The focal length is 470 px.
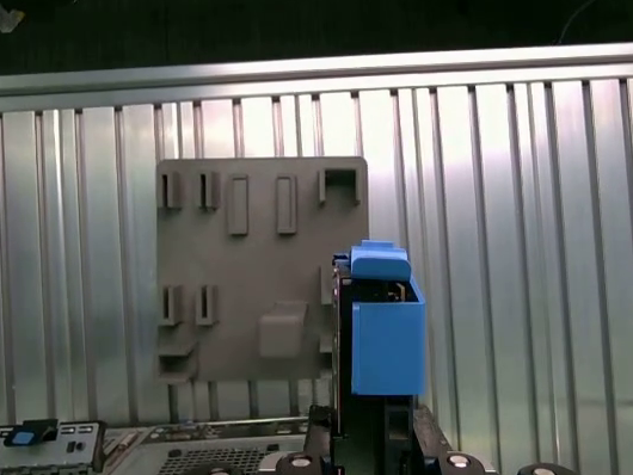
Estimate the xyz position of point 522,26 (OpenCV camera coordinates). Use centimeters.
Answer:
(56.8, -58.2, 125.3)

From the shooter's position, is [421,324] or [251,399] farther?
[251,399]

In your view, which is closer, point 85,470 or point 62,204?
point 85,470

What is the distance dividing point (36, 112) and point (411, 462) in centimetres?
50.4

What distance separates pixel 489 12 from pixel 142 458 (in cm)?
132.8

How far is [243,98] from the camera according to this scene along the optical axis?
1.556 ft

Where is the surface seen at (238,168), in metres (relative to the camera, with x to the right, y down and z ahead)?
(-0.076, -0.067, 0.466)

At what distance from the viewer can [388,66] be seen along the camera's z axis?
1.538ft

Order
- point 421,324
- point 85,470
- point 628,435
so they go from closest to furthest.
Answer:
point 421,324
point 85,470
point 628,435

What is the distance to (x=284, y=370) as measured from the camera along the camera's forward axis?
46.7 centimetres

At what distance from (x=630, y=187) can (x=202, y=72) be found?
450 millimetres

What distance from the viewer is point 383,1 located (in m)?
1.264

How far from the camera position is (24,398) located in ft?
1.580

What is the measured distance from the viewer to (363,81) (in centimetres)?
47.0

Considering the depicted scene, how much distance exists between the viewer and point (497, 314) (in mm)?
467

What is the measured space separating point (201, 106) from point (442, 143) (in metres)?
0.246

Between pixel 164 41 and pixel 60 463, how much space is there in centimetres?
119.0

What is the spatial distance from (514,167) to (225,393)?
0.367 metres

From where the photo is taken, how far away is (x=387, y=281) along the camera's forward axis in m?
0.135

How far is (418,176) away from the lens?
0.472 metres

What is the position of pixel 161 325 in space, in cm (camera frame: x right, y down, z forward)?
(-14.3, 8.1, 44.7)

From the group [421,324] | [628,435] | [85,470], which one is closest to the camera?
[421,324]

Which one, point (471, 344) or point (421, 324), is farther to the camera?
point (471, 344)
